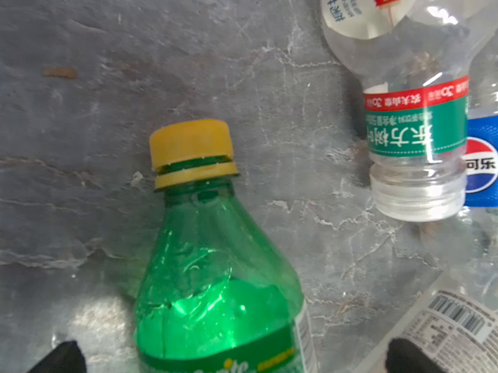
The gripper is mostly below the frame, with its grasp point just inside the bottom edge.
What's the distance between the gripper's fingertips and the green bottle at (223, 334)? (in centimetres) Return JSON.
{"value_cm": 1.0}
